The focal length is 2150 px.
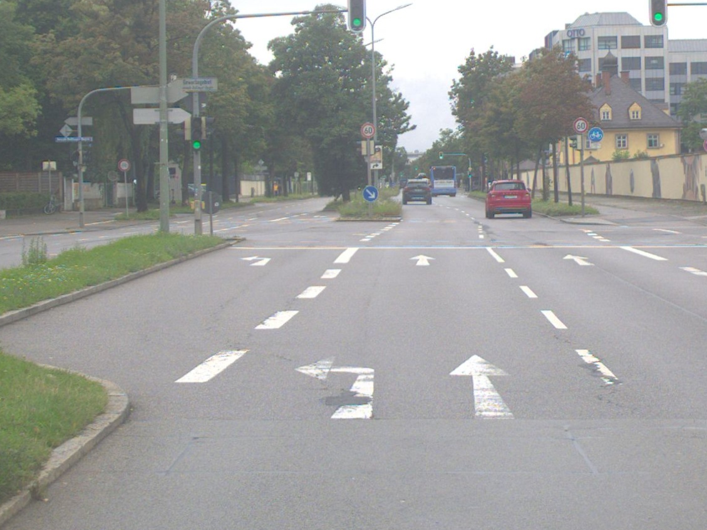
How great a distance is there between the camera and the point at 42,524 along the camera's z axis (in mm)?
9613

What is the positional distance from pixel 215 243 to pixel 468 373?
27.1m

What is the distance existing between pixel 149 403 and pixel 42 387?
715 millimetres

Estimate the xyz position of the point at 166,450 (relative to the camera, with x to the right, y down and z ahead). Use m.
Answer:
(-1.06, 1.05, 12.25)

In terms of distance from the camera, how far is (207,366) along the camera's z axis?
17.8 metres

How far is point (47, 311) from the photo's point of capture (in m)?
24.1

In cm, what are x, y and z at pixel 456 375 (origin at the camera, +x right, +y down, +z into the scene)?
(81, 87, 1694)

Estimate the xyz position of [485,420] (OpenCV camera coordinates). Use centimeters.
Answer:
(84, 99, 1377)

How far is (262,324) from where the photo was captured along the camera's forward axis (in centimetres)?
2299

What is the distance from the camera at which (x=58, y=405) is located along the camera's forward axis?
1279 cm

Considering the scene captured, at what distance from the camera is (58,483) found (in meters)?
10.3

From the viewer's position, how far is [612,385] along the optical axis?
53.3ft

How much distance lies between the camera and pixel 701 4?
52.2m

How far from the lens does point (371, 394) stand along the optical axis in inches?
607
